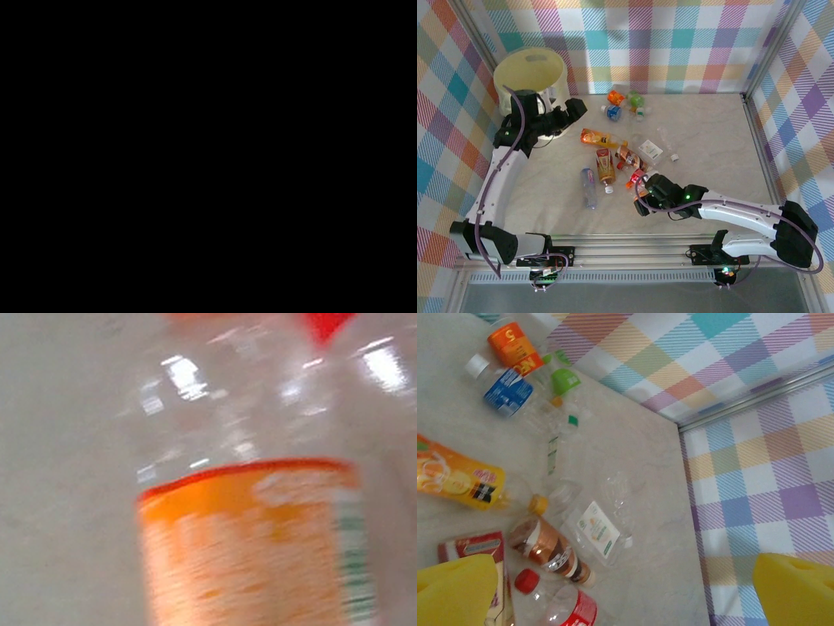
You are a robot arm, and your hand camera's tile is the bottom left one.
Q1. How far off is pixel (391, 606) from whoever took this picture, in m? Digits only.
A1. 0.171

Q2. Please determine how far apart pixel (379, 467) and pixel (119, 387) are. Use m. Digits only.
A2. 0.084

Q3. the depth at pixel (394, 406), in m? Digits only.
A3. 0.180

Q4. How far does the camera sit from pixel (412, 512), in m? Digits only.
A4. 0.174

Q5. Report the point-to-point distance between pixel (210, 442) and pixel (172, 380). Use m. Digits only.
A5. 0.024

Q6. Can you tell how far pixel (172, 380) is from the camera, in m? Digits only.
A6. 0.194

Q7. Tell me the distance from the camera to pixel (210, 442). Use m. Digits only.
A7. 0.186

